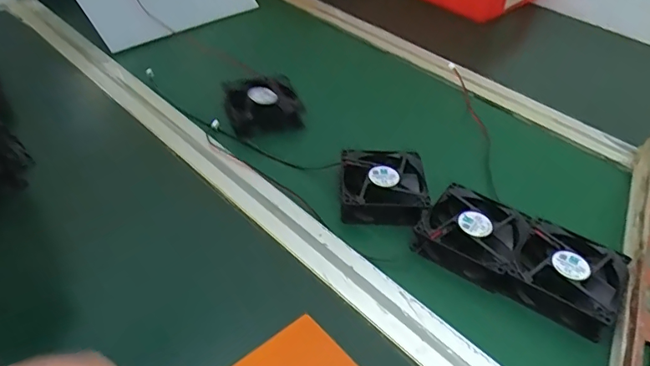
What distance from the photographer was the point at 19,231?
447 mm

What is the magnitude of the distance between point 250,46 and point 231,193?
38.8 cm

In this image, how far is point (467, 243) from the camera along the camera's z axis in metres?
0.415

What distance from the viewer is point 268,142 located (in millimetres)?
559

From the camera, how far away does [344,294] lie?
1.293 feet

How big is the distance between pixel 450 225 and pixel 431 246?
0.025 metres

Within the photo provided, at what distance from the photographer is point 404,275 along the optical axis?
1.397ft

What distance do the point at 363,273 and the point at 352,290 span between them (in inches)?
0.73

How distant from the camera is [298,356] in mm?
327

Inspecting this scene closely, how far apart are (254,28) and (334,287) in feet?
1.751

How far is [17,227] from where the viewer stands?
44.6 cm

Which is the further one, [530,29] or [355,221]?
[530,29]

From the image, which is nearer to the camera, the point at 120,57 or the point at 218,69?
the point at 120,57

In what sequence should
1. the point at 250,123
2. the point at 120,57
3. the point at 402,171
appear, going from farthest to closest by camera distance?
the point at 120,57
the point at 250,123
the point at 402,171

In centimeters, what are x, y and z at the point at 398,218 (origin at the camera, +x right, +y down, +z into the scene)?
(6.6, 3.2, 44.9)

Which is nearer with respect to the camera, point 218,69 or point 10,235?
point 10,235

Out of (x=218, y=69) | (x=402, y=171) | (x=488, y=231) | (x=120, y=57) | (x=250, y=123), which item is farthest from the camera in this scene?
(x=218, y=69)

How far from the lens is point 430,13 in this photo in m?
0.835

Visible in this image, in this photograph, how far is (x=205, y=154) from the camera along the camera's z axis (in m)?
0.524

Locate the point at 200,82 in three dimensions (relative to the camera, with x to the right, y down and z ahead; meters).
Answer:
(-0.198, -0.160, 0.789)

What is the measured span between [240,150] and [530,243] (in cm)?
30.5

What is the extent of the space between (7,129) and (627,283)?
0.557 m

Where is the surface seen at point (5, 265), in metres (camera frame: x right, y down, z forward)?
(-0.301, 0.078, 0.469)
